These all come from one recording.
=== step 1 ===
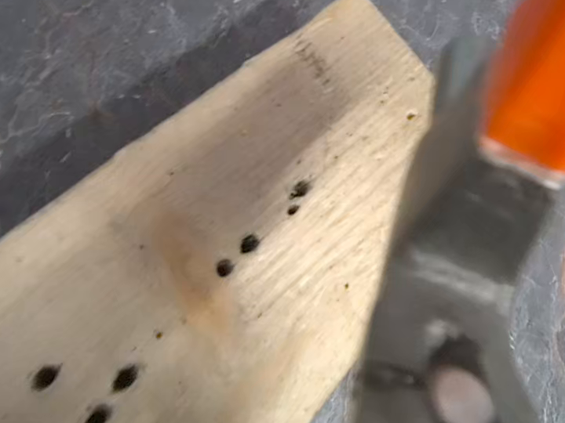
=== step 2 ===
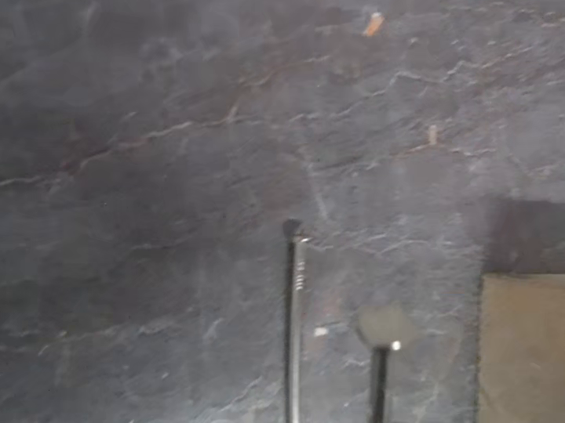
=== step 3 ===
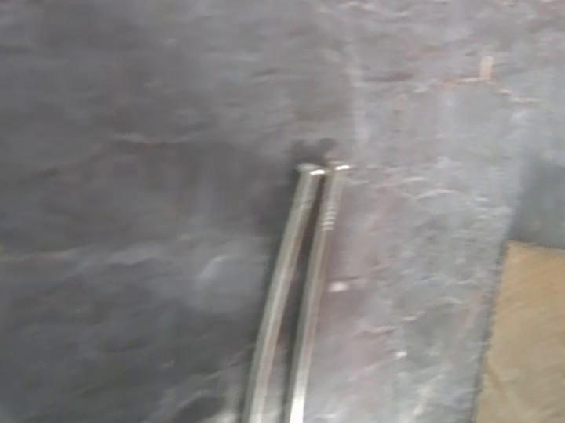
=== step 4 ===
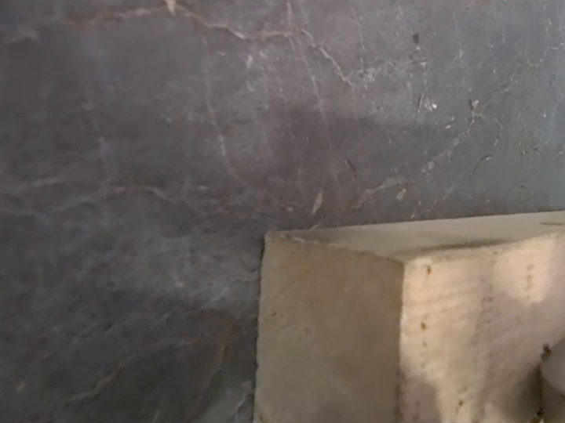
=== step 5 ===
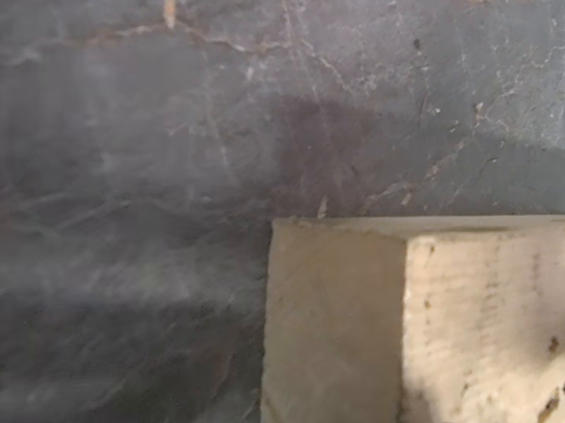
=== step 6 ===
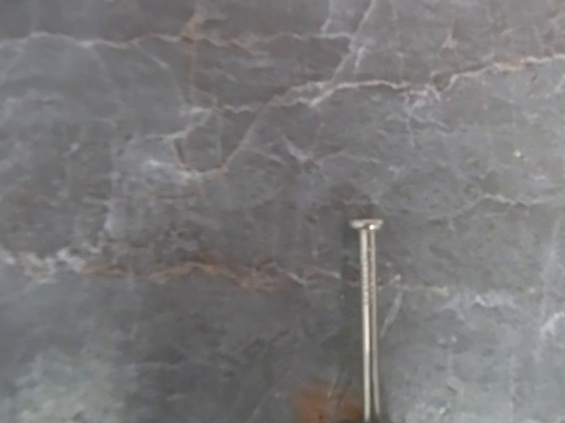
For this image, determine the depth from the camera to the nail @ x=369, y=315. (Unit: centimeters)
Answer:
9.7
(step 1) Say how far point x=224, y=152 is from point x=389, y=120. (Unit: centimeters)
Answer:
5.6
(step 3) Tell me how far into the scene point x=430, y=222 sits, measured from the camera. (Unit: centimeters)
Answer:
13.3
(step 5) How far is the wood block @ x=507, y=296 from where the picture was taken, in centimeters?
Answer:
11.0
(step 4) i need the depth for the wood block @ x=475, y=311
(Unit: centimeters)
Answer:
10.3
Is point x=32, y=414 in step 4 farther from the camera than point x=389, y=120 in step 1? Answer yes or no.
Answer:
No.
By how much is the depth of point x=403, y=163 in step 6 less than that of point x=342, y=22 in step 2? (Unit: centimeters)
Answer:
6.3
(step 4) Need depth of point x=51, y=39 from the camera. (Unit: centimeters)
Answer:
8.7
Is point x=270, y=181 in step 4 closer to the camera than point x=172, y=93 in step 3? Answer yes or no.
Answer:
No.
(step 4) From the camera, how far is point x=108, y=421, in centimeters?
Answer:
10.0
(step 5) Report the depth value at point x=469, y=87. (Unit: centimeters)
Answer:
16.6
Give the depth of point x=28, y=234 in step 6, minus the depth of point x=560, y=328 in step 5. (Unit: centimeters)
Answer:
-3.7
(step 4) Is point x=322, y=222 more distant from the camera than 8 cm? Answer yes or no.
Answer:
Yes.
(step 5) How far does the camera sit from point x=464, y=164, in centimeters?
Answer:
16.6
